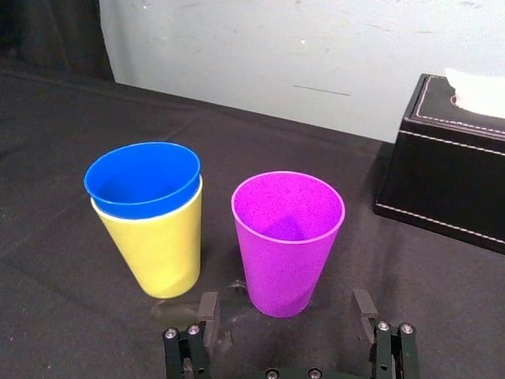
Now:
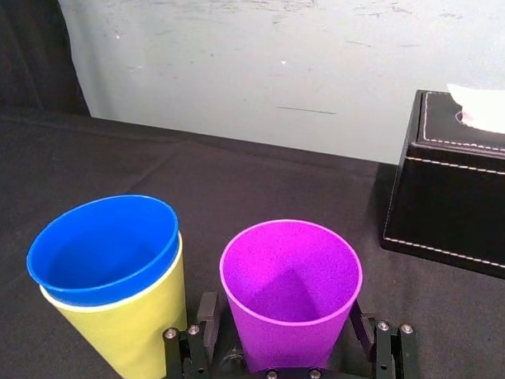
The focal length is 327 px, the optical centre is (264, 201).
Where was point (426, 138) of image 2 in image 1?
[418, 115]
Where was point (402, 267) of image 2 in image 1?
[390, 230]
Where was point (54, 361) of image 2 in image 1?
[91, 277]
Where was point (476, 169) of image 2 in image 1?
[459, 144]
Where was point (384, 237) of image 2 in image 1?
[377, 203]
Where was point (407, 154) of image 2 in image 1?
[401, 128]
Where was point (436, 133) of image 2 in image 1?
[429, 111]
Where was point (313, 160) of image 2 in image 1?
[322, 135]
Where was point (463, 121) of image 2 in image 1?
[456, 103]
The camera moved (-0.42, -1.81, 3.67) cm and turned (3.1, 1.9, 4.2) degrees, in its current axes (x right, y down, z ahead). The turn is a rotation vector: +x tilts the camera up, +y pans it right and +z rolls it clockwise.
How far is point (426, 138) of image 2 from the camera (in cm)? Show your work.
In image 1: (418, 115)
Lens distortion: small
Corrected for the turn = (418, 115) rotated by (-3.1, -1.9, -4.2) degrees = (397, 124)
Parallax in x = 397 - 426 = -29 px
Pixels from centre = 397 - 264 = 133 px
Depth = (focal length · move right - pixels from centre · move ahead) / parallax = (327 · (-0.42) - 133 · 3.67) / (-29) = (-137.34 - 488.11) / (-29) = -625.45 / (-29) = 21.6 cm
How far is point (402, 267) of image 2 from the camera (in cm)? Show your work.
In image 1: (390, 230)
Lens distortion: small
Corrected for the turn = (390, 230) rotated by (-3.1, -1.9, -4.2) degrees = (381, 239)
Parallax in y = 239 - 267 = -28 px
Pixels from centre = 239 - 201 = 38 px
Depth = (focal length · move down - pixels from centre · move ahead) / parallax = (327 · (-1.81) - 38 · 3.67) / (-28) = (-591.87 - 139.46) / (-28) = -731.33 / (-28) = 26.1 cm
